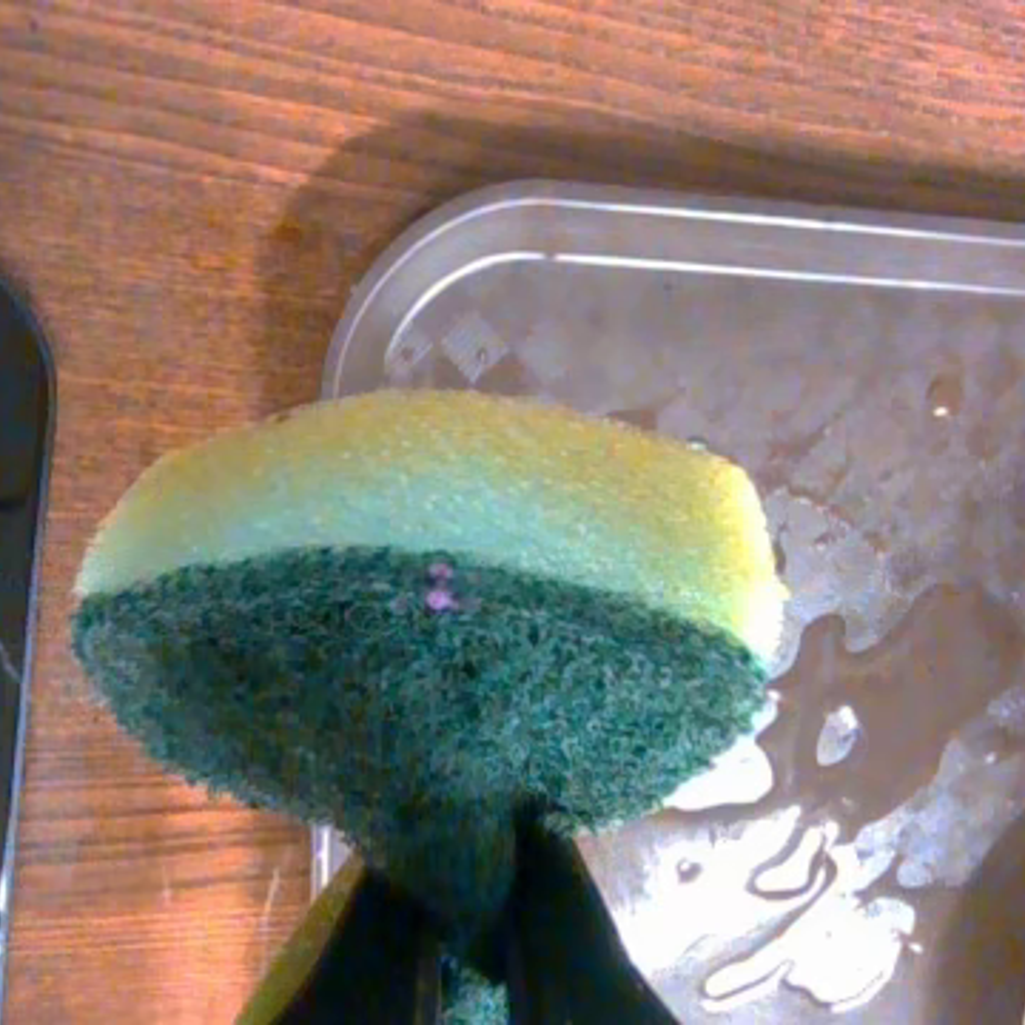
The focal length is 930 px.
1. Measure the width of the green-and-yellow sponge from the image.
5.1 centimetres
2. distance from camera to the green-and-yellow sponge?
6.7 centimetres
